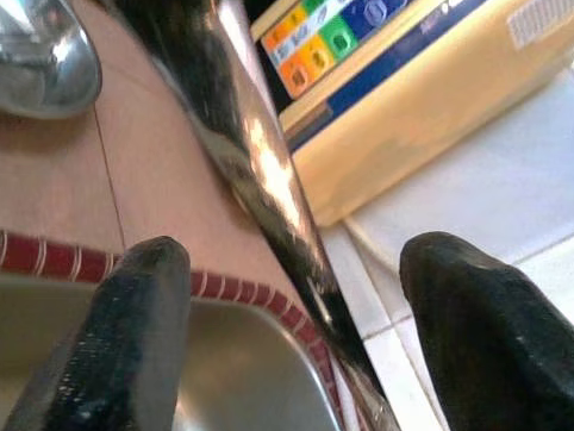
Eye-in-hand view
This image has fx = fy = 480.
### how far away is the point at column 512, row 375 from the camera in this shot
6.4 cm.

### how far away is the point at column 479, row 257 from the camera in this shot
8.4 cm.

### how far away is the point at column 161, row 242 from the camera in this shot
9.5 cm.

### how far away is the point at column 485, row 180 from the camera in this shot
43.7 cm.

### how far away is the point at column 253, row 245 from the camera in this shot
39.3 cm.

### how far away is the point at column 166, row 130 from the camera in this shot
38.5 cm.

